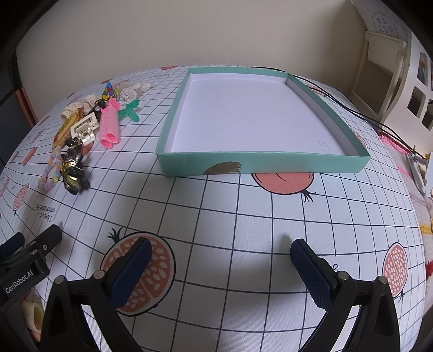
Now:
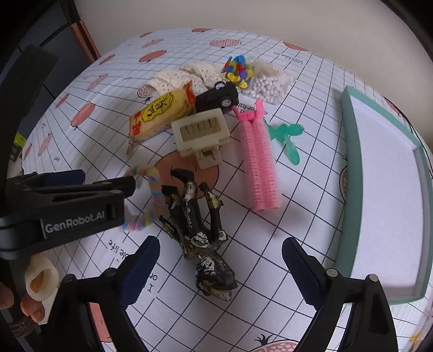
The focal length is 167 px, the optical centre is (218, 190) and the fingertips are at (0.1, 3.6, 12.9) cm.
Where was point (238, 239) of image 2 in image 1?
[97, 166]
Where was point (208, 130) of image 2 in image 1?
[87, 123]
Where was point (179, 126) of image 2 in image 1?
[74, 127]
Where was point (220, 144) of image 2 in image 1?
[93, 128]
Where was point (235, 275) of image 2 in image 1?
[91, 183]
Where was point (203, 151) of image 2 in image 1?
[83, 133]
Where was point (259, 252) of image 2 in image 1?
[108, 167]
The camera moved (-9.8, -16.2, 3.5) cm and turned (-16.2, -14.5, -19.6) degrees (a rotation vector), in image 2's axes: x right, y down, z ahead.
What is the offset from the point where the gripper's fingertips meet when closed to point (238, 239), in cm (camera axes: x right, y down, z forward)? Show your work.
Same point in image 1: (97, 166)
Lens distortion: too large to triangulate
Depth by eye ≈ 13.9 cm
Right of the camera = (x − centre x) × depth ÷ focal length = (238 − 218) × 13.9 ÷ 167 = 1.7 cm
Down from the camera = (y − centre y) × depth ÷ focal length = (239 − 190) × 13.9 ÷ 167 = 4.1 cm
Offset = (right, down, depth) − fingertips = (1.7, 4.1, 13.9) − (0.1, 3.6, 12.9) = (1.6, 0.5, 1.0) cm
If I closed now, would that point be between the fingertips? maybe
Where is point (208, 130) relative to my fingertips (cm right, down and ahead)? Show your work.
Same point in image 1: (87, 123)
Lens distortion: too large to triangulate
Depth by eye ≈ 15.1 cm
Right of the camera ≈ -1.0 cm
Down from the camera ≈ -5.7 cm
Offset = (right, down, depth) − fingertips = (-1.0, -5.7, 15.1) − (0.1, 3.6, 12.9) = (-1.1, -9.3, 2.2) cm
If I closed now, would that point be between the fingertips? no
